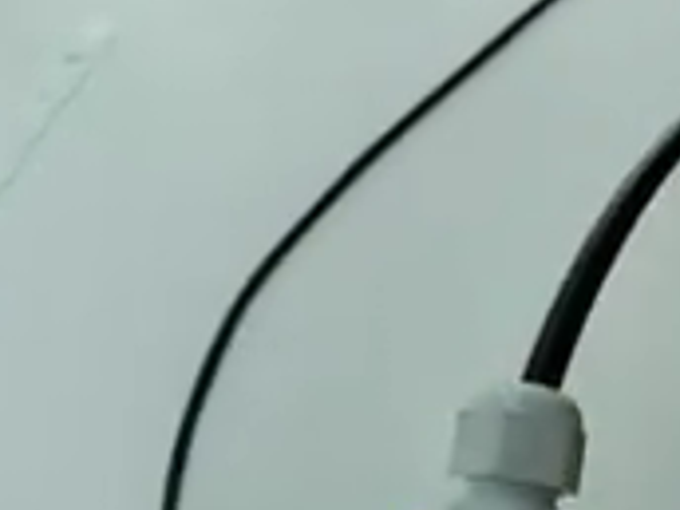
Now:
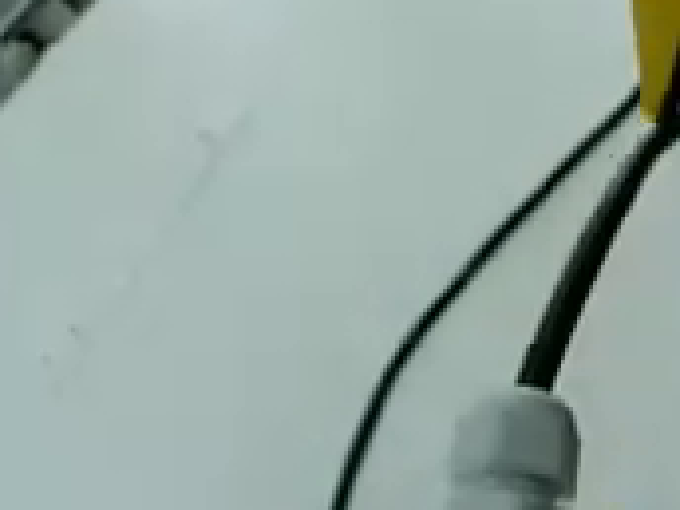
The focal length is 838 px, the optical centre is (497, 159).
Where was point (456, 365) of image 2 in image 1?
[302, 311]
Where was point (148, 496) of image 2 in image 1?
[6, 429]
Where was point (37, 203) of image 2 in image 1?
out of view
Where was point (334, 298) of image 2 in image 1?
[194, 229]
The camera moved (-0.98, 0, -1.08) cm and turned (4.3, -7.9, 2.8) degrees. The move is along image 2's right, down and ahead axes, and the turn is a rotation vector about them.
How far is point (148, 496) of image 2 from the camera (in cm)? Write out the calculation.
In image 1: (6, 429)
Lens distortion: too large to triangulate
Estimated depth ≈ 42.1 cm
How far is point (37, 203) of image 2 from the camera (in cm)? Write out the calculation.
In image 1: out of view, so can't triangulate
Estimated depth ≈ 74.8 cm
